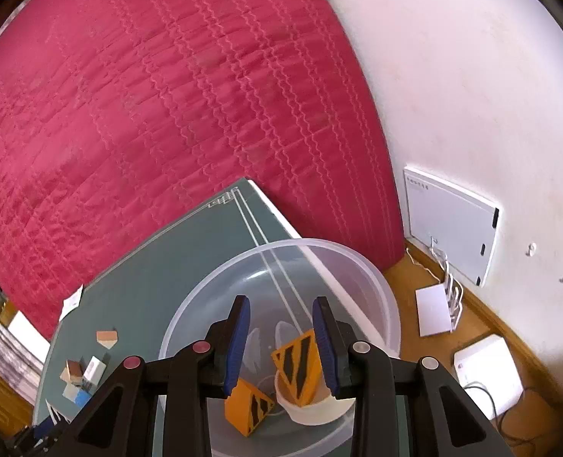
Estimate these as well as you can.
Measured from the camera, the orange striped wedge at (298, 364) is 0.127 meters away.
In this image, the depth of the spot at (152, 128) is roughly 0.515 meters.
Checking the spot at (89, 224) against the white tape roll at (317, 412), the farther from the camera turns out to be the spot at (89, 224).
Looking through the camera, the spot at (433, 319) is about 0.732 meters away.
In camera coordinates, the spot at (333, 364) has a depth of 0.069 meters.
